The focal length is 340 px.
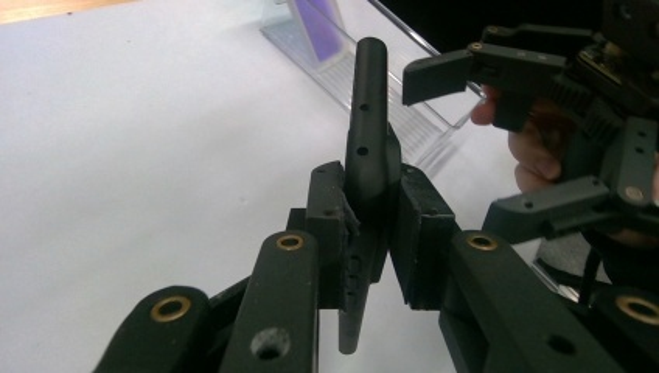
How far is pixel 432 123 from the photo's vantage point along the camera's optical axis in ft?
1.409

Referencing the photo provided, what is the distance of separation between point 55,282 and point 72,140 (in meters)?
0.110

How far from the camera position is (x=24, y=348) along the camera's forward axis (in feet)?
0.612

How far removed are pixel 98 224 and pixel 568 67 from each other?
0.302m

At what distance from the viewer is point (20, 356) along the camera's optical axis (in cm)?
18.4

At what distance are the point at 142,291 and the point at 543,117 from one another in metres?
0.281

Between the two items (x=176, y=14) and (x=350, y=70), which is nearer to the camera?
(x=176, y=14)

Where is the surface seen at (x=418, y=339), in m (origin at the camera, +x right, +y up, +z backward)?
(0.073, -0.125, -0.274)

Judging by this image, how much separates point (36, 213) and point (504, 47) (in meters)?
0.308

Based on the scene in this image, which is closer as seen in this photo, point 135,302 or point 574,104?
point 574,104

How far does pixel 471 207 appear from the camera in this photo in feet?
1.240

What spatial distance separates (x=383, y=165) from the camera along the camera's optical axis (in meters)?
0.087

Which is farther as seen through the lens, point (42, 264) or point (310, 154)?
point (310, 154)

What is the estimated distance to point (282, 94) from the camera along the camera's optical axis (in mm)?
362

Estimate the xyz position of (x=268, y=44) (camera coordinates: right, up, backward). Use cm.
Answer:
(-7.2, 16.7, -39.6)

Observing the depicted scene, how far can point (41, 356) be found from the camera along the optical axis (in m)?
0.187

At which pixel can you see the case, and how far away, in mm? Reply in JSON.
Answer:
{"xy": [415, 126], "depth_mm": 413}

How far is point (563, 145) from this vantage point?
207 mm
